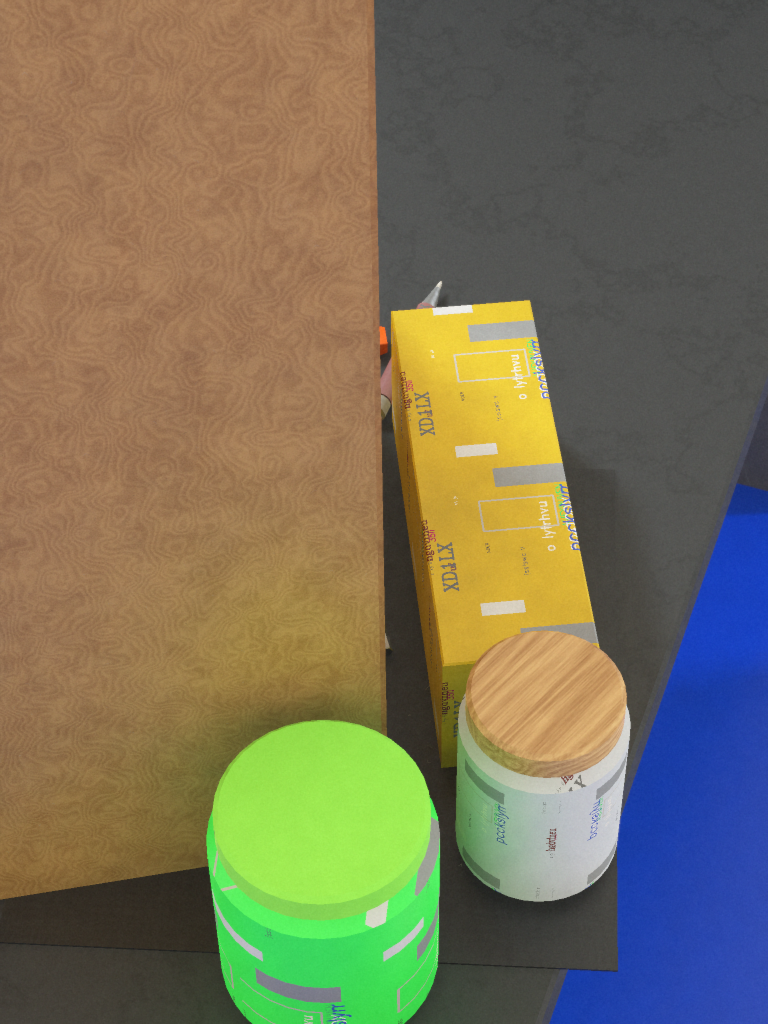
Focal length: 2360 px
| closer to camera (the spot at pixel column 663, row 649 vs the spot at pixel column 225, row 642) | the spot at pixel column 225, row 642 |
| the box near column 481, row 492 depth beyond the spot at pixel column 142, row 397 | 24.8 cm |
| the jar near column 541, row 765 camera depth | 88.2 cm |
